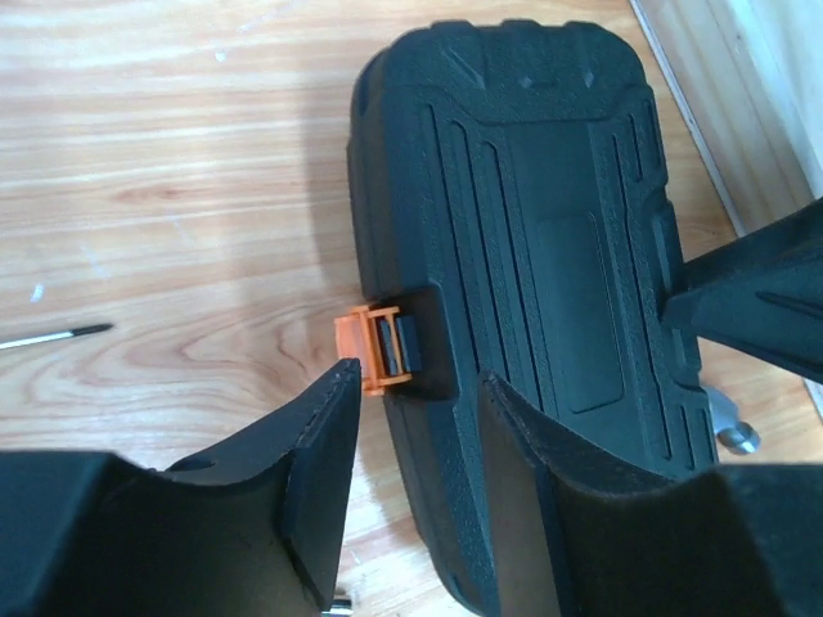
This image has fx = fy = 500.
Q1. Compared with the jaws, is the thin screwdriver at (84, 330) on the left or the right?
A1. Left

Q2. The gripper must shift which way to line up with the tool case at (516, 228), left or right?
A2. Right

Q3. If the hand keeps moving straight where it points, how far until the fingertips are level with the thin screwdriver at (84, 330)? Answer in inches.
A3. Approximately 1.5 in

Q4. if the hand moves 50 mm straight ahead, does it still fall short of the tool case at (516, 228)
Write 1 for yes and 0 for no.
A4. 1

